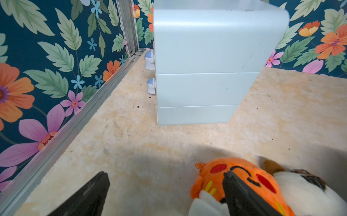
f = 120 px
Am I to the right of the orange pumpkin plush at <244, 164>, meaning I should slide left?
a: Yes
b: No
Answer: b
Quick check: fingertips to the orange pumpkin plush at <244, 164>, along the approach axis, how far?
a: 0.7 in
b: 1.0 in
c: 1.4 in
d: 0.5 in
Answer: c
